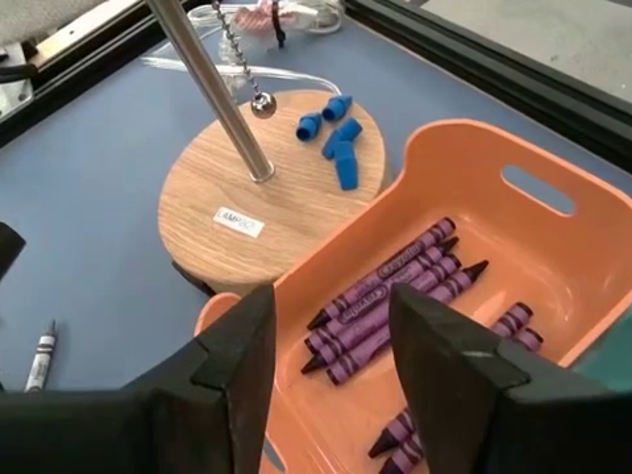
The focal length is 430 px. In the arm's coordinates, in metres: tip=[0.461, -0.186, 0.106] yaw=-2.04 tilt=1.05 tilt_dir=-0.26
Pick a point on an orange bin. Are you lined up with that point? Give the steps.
Orange bin: pixel (573, 261)
Going straight down, the gripper lands at: (394, 411)
Error right in the image ≈ 0.083 m
Error up in the image ≈ 0.047 m
Image right, in the arm's axes = (cos(yaw), sin(yaw)) = (cos(-2.04), sin(-2.04)) = (-0.452, -0.892)
Image up, in the arm's axes = (-sin(yaw), cos(yaw)) = (0.892, -0.452)
Move = error right × image right + error up × image up = 0.083 × (-0.452, -0.892) + 0.047 × (0.892, -0.452) = (0.004, -0.095) m
Goal = tip + move = (0.461, -0.186) + (0.004, -0.095) = (0.465, -0.281) m
Length of the move = √(0.004² + (-0.095)²) = 0.095 m
Lined up (within 0.02 m)? 0.095 ≥ 0.02, so no
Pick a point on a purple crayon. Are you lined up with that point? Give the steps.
Purple crayon: pixel (441, 229)
Going straight down, the gripper lands at: (394, 411)
Error right in the image ≈ 0.037 m
Error up in the image ≈ 0.082 m
Image right, in the arm's axes = (cos(yaw), sin(yaw)) = (cos(-2.04), sin(-2.04)) = (-0.452, -0.892)
Image up, in the arm's axes = (-sin(yaw), cos(yaw)) = (0.892, -0.452)
Move = error right × image right + error up × image up = 0.037 × (-0.452, -0.892) + 0.082 × (0.892, -0.452) = (0.056, -0.070) m
Goal = tip + move = (0.461, -0.186) + (0.056, -0.070) = (0.517, -0.256) m
Length of the move = √(0.056² + (-0.070)²) = 0.090 m
Lined up (within 0.02 m)? 0.090 ≥ 0.02, so no
